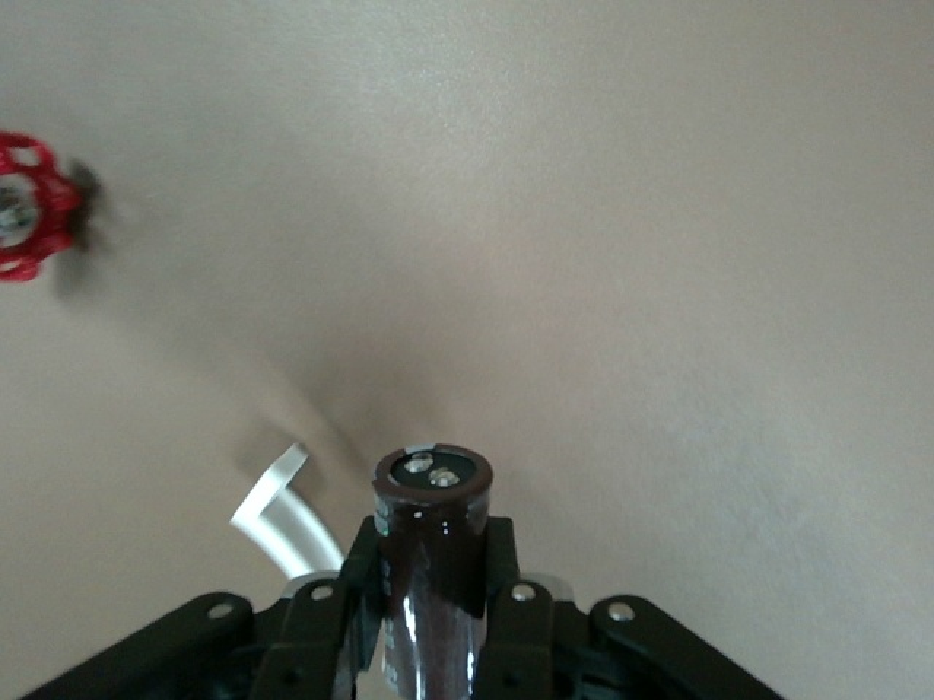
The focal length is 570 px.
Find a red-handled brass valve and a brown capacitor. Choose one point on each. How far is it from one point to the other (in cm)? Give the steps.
Red-handled brass valve: pixel (37, 196), depth: about 18.6 cm
Brown capacitor: pixel (432, 487), depth: about 13.3 cm
Offset across the image: about 15.9 cm
Depth offset = 18.6 - 13.3 = 5.3 cm
Total distance = sqrt(offset across the image^2 + depth offset^2) = sqrt(15.9^2 + 5.3^2) = 16.8 cm
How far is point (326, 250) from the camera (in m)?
0.204
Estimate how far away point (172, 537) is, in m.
0.231
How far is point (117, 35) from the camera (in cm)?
19.4
